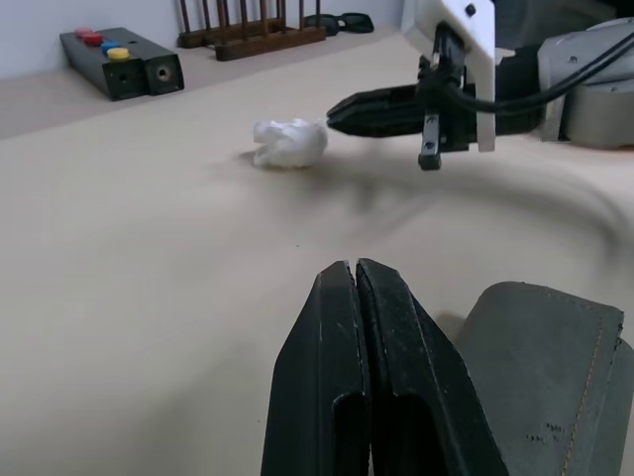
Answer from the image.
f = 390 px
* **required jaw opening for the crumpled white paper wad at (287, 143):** 36 mm
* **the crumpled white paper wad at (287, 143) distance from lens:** 292 mm
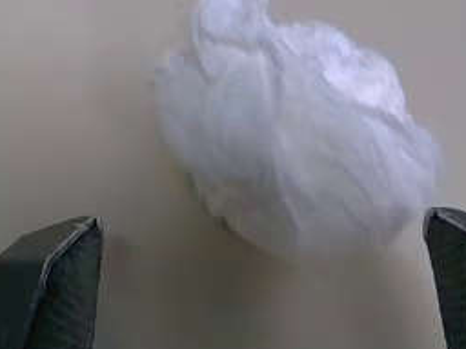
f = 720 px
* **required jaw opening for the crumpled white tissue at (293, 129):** 43 mm
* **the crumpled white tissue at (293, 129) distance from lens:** 102 mm
